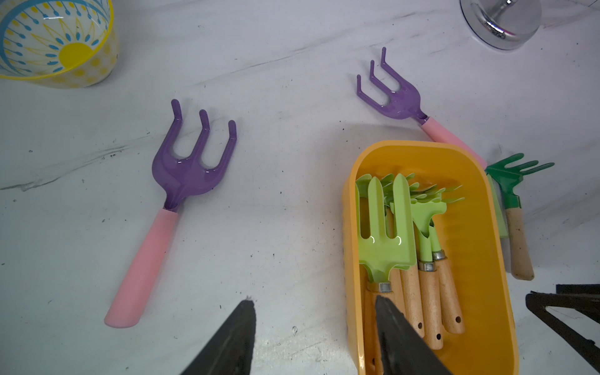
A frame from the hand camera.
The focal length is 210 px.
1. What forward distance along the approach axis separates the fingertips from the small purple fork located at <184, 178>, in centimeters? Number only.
14.6
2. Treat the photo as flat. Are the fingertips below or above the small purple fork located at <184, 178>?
below
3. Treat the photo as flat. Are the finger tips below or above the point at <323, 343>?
above
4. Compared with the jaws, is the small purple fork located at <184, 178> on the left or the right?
left
